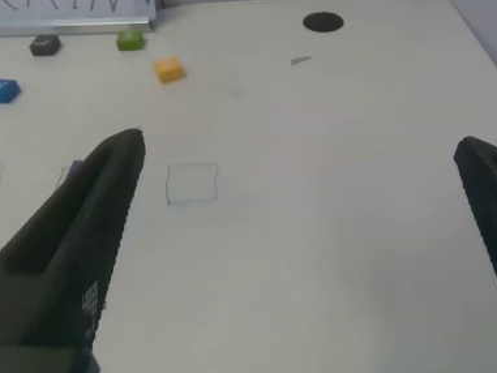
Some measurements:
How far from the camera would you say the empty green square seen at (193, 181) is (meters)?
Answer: 0.412m
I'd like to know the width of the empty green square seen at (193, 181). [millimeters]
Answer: 50mm
